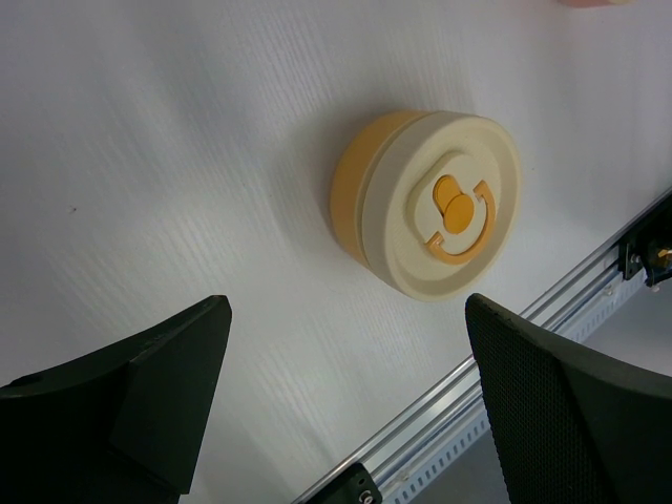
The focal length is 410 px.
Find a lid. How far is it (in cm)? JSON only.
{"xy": [444, 186], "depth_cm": 23.1}
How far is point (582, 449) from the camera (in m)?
0.075
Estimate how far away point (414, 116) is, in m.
0.241
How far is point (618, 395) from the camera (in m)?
0.065
